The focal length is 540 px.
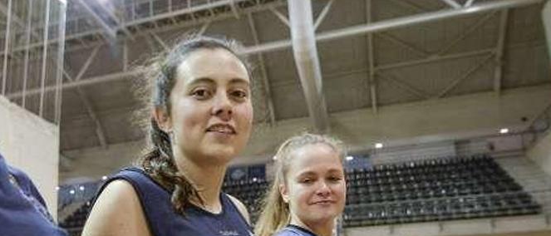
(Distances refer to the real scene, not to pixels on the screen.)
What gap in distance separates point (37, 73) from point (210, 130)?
38.7 ft

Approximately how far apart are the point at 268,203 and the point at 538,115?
1572 cm

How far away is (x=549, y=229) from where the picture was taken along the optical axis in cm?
1278

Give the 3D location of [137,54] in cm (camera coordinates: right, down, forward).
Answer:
(-379, -174, 1458)

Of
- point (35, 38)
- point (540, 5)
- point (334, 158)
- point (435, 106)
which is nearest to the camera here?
point (334, 158)

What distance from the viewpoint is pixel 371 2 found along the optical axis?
46.2 ft

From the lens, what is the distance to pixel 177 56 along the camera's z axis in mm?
1496

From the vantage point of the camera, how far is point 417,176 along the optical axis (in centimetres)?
1594

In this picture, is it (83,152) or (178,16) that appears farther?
(83,152)

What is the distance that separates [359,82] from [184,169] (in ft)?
50.4

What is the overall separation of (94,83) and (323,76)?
656 centimetres

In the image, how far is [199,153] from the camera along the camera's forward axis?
1341 millimetres

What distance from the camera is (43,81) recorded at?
233 inches

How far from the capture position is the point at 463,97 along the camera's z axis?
55.5ft

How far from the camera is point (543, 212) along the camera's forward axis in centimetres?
1234

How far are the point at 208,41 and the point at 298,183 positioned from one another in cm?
79

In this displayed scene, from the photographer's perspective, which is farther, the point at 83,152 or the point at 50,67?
the point at 83,152

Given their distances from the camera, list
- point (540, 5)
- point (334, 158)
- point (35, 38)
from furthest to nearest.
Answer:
point (540, 5), point (35, 38), point (334, 158)

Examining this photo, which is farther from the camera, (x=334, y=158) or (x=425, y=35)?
(x=425, y=35)

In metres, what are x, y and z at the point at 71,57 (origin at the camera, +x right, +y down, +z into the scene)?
(-5.72, -1.70, 14.71)

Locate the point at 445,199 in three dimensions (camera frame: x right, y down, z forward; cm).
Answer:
(390, 190, 1335)

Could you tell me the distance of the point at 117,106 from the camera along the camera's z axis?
16800mm

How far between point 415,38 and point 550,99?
4.31 metres
